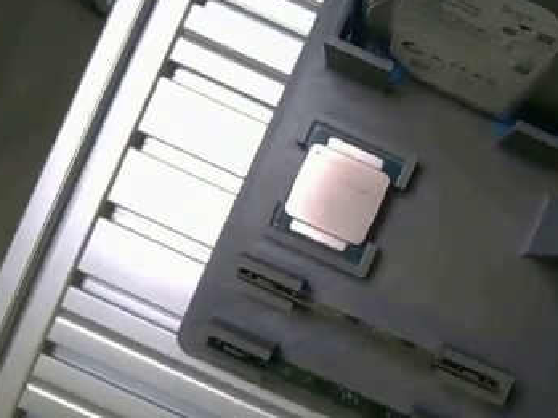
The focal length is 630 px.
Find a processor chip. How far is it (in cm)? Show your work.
Position in the image: (342, 184)
Opposite edges: (315, 241), (358, 149)
Apparent size = sqrt((358 - 315)**2 + (241 - 149)**2) = 102 px
True size ~ 4.9 cm
Distance = focal length * true size / apparent size = 630 * 4.9 / 102 = 30.3 cm
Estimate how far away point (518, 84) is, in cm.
25.7
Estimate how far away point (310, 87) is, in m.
0.32
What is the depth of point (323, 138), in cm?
30.6
